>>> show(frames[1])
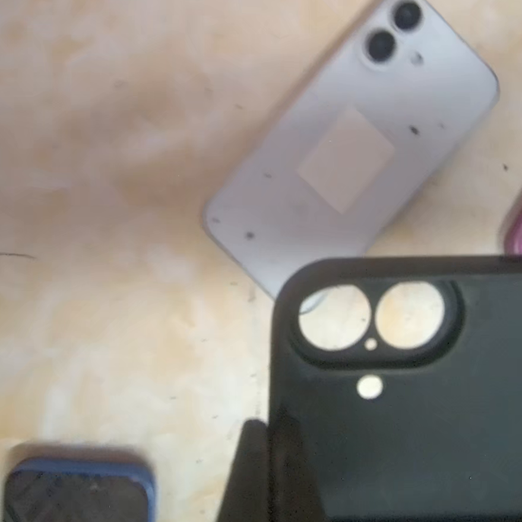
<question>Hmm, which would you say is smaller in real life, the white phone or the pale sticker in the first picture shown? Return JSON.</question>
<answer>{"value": "pale sticker"}</answer>
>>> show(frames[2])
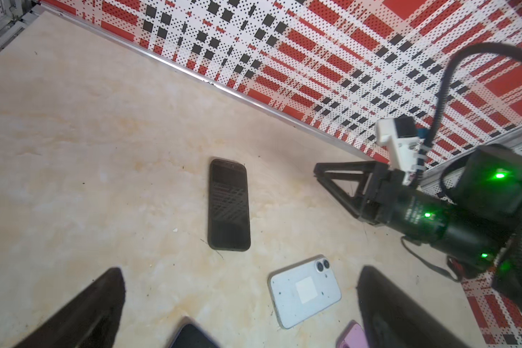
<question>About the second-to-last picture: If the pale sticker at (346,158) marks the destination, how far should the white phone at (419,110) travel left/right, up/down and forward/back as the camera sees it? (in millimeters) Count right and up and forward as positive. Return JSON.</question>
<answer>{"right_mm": -34, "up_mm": -21, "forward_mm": 1}</answer>
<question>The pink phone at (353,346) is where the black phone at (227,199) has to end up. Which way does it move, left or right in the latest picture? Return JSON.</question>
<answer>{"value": "right"}</answer>
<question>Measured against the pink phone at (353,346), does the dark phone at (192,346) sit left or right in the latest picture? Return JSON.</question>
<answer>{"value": "left"}</answer>
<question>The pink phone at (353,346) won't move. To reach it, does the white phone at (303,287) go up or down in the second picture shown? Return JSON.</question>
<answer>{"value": "down"}</answer>
